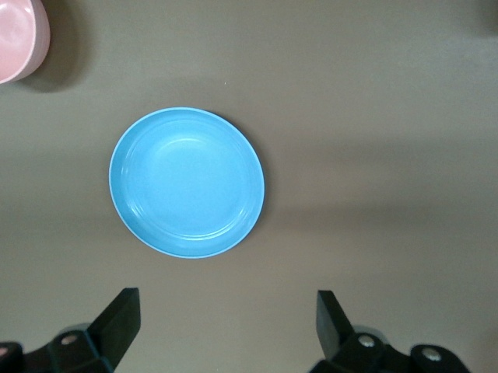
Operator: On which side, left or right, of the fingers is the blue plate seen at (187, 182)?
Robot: Left
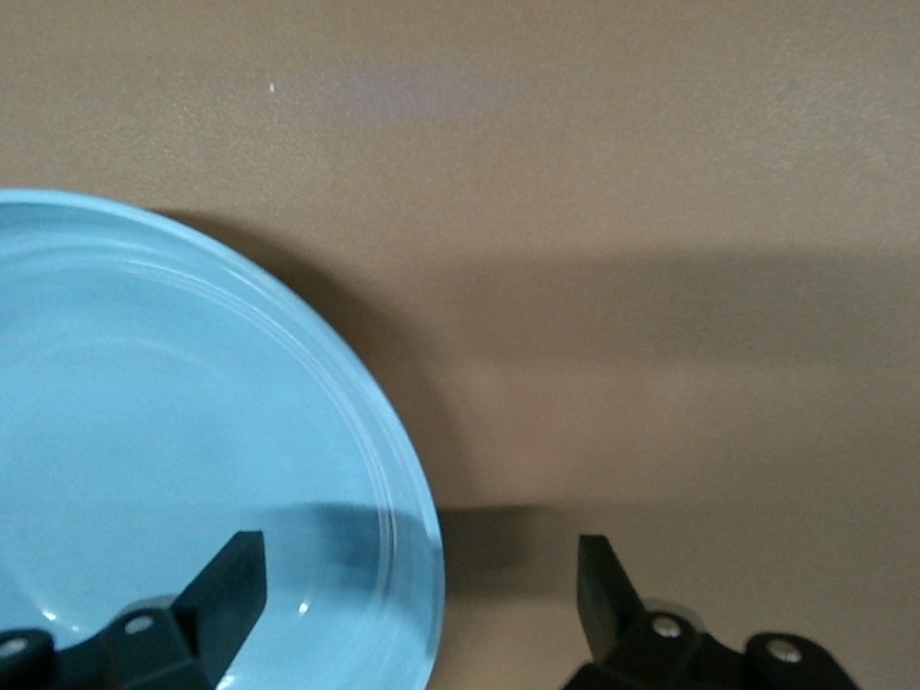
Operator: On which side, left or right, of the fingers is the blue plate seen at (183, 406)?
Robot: Left
